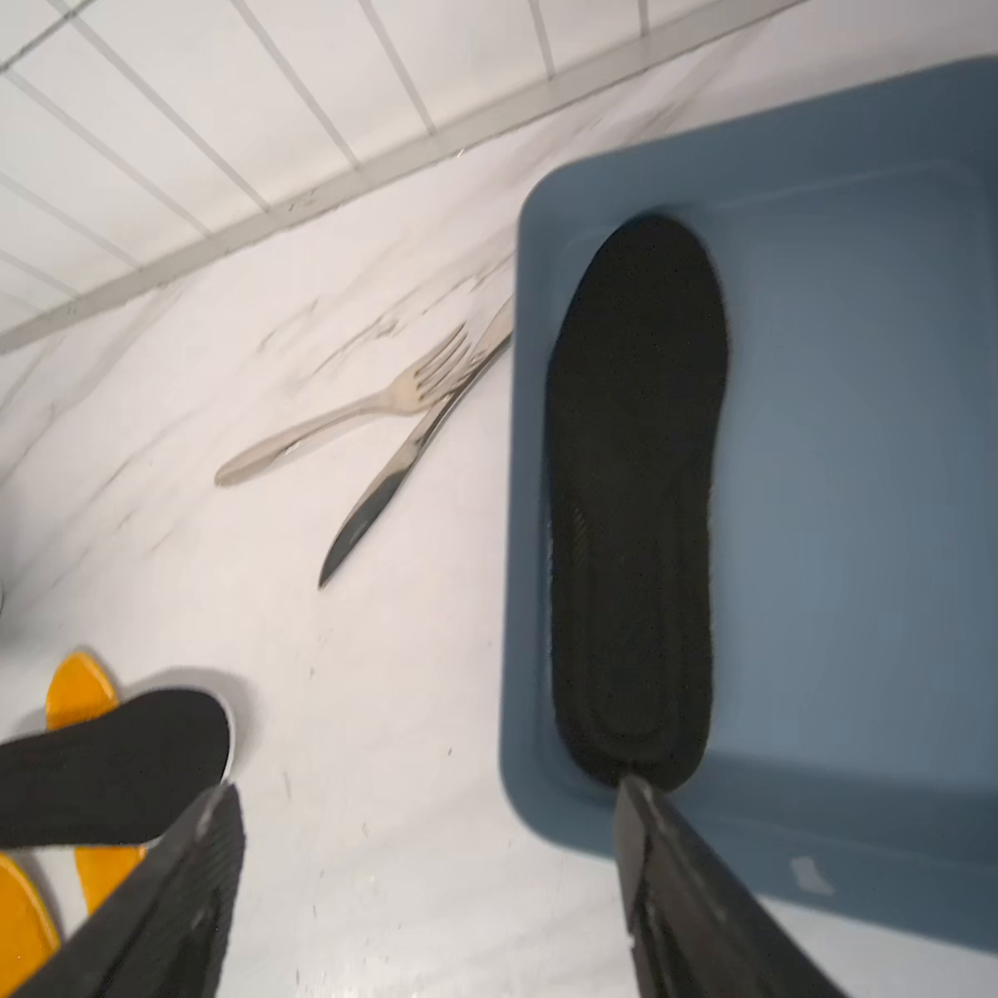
Moving sideways, through which edge could the blue-grey storage box at (921,784) leave the frame after the shorter trip: left or right?
A. left
B. right
B
Trimming one side off the image so that the blue-grey storage box at (921,784) is cut out, which side goes, the left or right?
A. left
B. right
B
